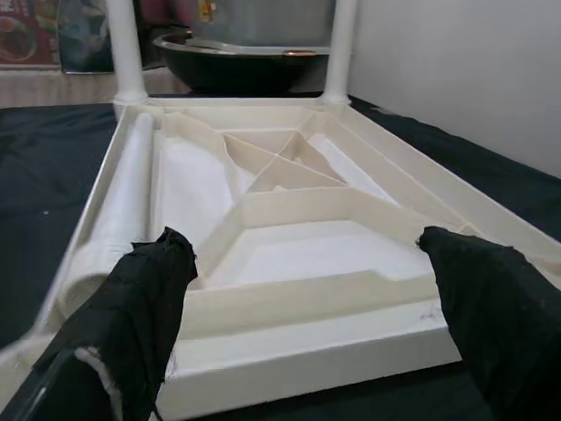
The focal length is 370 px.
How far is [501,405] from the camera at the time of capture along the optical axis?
70 millimetres

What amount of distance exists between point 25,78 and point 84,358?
1.007m

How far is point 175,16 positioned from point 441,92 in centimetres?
71.3

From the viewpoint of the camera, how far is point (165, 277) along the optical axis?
0.276ft

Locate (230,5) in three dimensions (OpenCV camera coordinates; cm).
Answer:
(-9.1, -37.1, 67.1)

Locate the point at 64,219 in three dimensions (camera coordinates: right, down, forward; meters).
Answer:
(-0.184, 0.008, 0.319)

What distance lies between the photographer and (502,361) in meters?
0.070

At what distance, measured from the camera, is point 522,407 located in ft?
0.215

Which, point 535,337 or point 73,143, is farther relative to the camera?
point 73,143

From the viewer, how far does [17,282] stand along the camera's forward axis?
0.251m

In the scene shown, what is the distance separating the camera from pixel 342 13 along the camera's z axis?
1.823 feet

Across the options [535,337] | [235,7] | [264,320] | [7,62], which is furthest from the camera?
[7,62]

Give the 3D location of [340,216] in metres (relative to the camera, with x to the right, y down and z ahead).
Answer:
(0.048, 0.005, 0.299)

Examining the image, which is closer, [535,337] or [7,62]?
[535,337]

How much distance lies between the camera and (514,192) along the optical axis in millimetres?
425

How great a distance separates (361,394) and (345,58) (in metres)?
0.526

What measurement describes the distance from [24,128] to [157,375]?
56.2cm

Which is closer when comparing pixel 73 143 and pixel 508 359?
pixel 508 359

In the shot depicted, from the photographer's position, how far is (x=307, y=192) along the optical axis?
0.939ft

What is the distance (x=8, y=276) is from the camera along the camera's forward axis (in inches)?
10.11

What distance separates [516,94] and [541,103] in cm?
3.6

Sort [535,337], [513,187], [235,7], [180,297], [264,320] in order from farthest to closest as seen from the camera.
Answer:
[235,7], [513,187], [264,320], [180,297], [535,337]

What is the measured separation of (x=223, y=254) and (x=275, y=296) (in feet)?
0.249
